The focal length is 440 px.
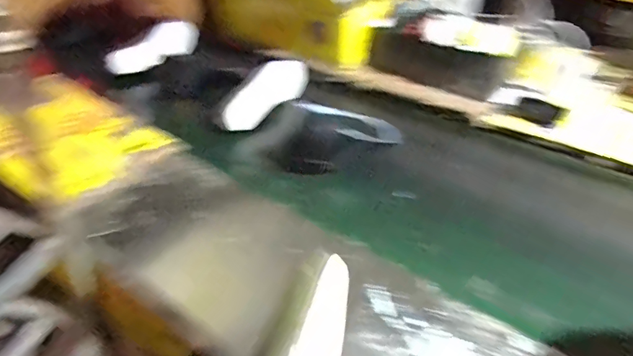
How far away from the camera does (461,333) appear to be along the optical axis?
1.605 ft

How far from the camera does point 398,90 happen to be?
3.303ft

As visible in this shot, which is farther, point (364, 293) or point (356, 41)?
point (356, 41)

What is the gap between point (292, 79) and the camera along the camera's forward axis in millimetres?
959

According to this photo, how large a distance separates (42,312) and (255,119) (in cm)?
50.0

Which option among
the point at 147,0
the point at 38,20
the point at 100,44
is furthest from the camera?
the point at 147,0

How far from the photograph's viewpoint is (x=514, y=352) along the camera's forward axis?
1.555 ft

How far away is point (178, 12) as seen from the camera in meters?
1.313

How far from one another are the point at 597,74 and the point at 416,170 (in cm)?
47.9

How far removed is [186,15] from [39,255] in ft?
3.304

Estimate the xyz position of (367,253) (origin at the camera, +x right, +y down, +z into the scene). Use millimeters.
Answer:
(67, 100, 585)

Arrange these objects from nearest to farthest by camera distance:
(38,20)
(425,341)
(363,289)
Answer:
(425,341) < (363,289) < (38,20)

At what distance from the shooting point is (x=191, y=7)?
1.339m

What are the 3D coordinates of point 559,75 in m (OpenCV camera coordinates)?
(0.534, -0.225, 0.986)

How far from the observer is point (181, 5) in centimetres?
130.0

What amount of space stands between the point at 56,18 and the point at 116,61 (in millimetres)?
155

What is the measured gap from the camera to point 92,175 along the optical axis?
26.73 inches

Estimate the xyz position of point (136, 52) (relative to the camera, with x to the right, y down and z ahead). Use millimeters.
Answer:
(-429, -299, 1034)

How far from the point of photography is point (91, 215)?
0.605 metres

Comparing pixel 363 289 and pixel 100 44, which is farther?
pixel 100 44

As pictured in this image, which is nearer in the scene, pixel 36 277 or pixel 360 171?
pixel 36 277

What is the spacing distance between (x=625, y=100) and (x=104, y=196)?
0.987 metres

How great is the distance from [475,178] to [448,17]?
355 millimetres
